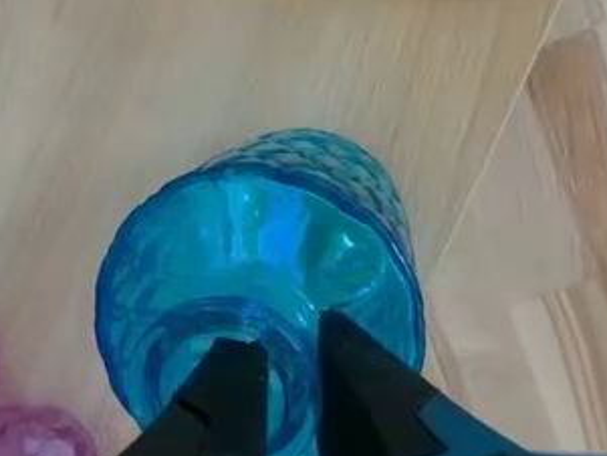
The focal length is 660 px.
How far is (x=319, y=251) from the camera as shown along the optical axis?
0.112 m

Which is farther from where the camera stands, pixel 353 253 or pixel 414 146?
pixel 414 146

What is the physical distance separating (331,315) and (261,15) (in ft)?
0.426

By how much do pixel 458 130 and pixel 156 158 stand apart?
0.096m

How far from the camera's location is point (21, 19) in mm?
214

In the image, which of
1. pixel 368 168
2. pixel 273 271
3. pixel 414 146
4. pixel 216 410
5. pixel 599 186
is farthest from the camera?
pixel 599 186

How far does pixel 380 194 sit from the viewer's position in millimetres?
156

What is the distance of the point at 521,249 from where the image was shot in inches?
13.87

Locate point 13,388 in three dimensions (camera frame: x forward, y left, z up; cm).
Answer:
(23.3, 10.9, -6.0)

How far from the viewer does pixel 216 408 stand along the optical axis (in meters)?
0.072

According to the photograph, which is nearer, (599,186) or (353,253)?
(353,253)

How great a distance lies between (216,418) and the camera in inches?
2.71

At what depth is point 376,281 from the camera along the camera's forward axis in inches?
4.50

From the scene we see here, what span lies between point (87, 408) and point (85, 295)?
4.2cm

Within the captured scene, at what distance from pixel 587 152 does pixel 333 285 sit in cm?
26.9

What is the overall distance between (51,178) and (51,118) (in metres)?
0.021

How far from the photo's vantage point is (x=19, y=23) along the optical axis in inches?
8.44

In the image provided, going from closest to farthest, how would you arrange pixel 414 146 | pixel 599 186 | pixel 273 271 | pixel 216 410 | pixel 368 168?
pixel 216 410 < pixel 273 271 < pixel 368 168 < pixel 414 146 < pixel 599 186

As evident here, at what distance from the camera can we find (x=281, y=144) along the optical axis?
16.8 cm

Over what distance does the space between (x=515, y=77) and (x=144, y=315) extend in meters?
0.139

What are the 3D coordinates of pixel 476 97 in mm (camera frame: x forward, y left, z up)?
(202, -51, 39)

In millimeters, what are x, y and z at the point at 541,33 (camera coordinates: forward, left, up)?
(198, -67, 56)
